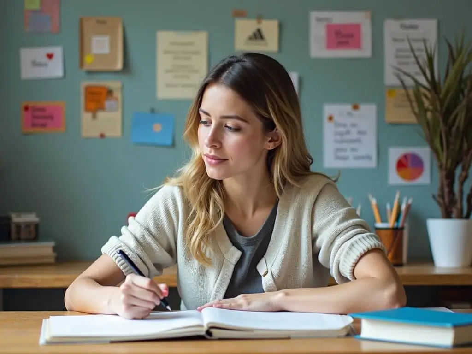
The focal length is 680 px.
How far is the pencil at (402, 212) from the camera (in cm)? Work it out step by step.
Edges: (405, 196), (398, 227)
True size across the view ≈ 11.6 cm
Apparent size = sqrt((405 - 398)^2 + (227 - 196)^2) = 32 px
Distance from the camera = focal length * true size / apparent size = 680 * 11.6 / 32 = 246.5 cm
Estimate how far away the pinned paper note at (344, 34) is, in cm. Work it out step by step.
Edges: (308, 35), (371, 34)
True size across the view ≈ 24.4 cm
Apparent size = sqrt((371 - 308)^2 + (35 - 34)^2) = 63 px
Distance from the camera = focal length * true size / apparent size = 680 * 24.4 / 63 = 263.4 cm
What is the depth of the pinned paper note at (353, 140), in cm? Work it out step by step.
Edges: (349, 104), (349, 168)
True size across the view ≈ 25.1 cm
Apparent size = 168 - 104 = 64 px
Distance from the camera = focal length * true size / apparent size = 680 * 25.1 / 64 = 266.7 cm
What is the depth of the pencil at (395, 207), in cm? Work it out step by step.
Edges: (399, 191), (390, 226)
True size across the view ≈ 13.5 cm
Apparent size = sqrt((399 - 390)^2 + (226 - 191)^2) = 36 px
Distance from the camera = focal length * true size / apparent size = 680 * 13.5 / 36 = 255.0 cm
